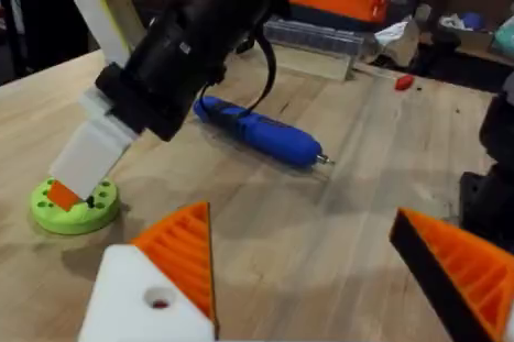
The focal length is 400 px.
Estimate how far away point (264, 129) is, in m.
0.536
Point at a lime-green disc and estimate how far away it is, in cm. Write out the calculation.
Location: (76, 221)
Endpoints: (30, 206), (118, 207)
Size in the image = sqrt((118 - 30)^2 + (207 - 206)^2) = 88 px
Actual size: about 8.6 cm
Distance = focal length * actual size / size in the image = 400 * 8.6 / 88 = 39.1 cm
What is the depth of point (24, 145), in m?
0.528
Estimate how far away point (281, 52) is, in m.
0.833
